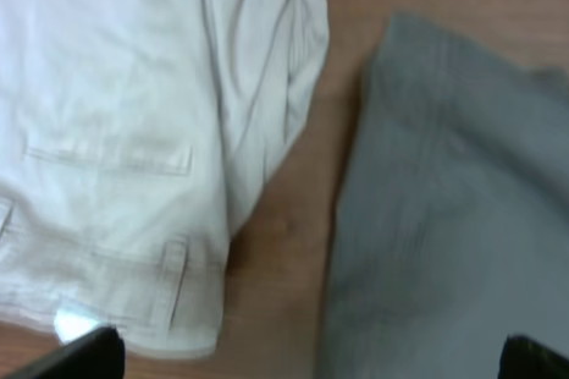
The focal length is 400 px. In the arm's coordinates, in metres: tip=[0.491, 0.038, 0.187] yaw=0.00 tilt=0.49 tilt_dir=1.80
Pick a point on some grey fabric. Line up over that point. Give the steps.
Grey fabric: at (520, 225)
Where the gripper would land: (344, 261)
Error right in the image ≈ 0.117 m
Error up in the image ≈ 0.027 m
Image right, in the arm's axes = (cos(yaw), sin(yaw)) = (cos(0.00), sin(0.00)) = (1.000, 0.000)
Image up, in the arm's axes = (-sin(yaw), cos(yaw)) = (0.000, 1.000)
Move = error right · image right + error up · image up = 0.117 · (1.000, 0.000) + 0.027 · (0.000, 1.000) = (0.117, 0.027) m
Goal = tip + move = (0.491, 0.038) + (0.117, 0.027) = (0.608, 0.065) m
Length of the move = √(0.117² + 0.027²) = 0.120 m
Lined up to begin with (within 0.02 m)? 0.120 ≥ 0.02, so no
